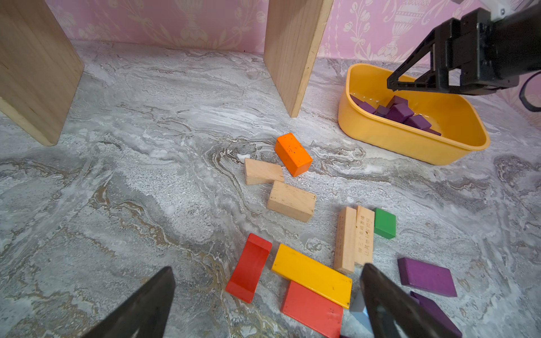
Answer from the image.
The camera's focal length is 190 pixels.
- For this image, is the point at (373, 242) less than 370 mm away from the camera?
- Yes
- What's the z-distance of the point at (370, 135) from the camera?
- 338 mm
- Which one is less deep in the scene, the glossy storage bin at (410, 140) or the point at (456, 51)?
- The point at (456, 51)
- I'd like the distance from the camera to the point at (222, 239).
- 237 mm
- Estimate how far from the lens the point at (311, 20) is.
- 262 mm
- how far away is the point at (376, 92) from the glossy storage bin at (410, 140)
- 154 mm
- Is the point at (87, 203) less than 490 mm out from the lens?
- Yes
